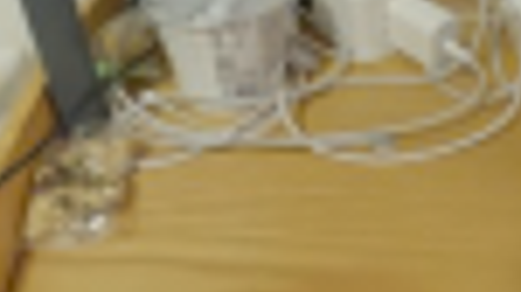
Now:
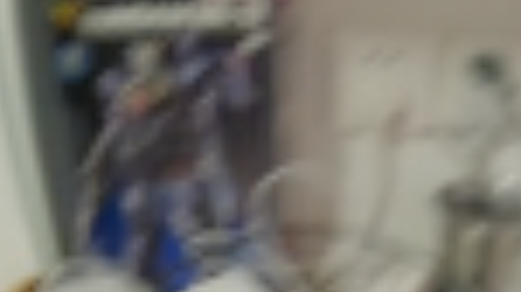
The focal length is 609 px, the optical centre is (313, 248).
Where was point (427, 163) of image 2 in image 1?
out of view
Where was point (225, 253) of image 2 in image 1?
out of view
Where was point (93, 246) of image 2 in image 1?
out of view
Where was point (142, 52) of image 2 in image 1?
out of view
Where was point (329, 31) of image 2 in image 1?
out of view
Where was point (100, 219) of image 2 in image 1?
out of view
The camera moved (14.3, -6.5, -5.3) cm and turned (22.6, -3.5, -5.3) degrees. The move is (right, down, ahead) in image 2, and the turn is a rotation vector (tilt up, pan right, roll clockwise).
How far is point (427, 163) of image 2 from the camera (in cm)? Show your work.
In image 1: out of view, so can't triangulate
Estimated depth ≈ 52.6 cm
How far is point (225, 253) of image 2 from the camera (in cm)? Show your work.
In image 1: out of view, so can't triangulate
Estimated depth ≈ 51.1 cm
